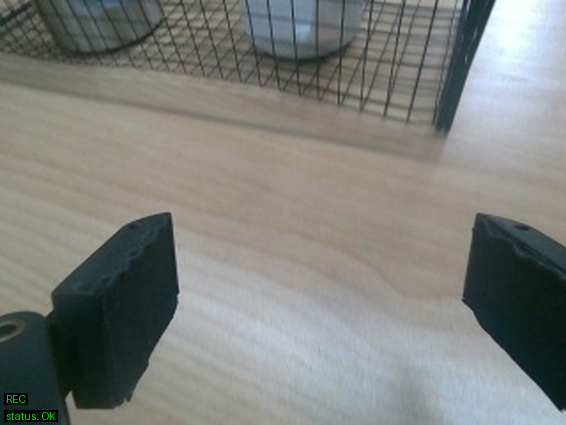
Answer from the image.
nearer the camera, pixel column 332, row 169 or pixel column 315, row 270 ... pixel column 315, row 270
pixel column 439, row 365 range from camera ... 13.6 centimetres
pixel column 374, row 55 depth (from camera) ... 25.3 centimetres
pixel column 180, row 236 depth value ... 18.0 centimetres
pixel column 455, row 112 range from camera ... 19.4 centimetres
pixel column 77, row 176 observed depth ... 21.1 centimetres
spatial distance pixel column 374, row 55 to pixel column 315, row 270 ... 16.3 centimetres
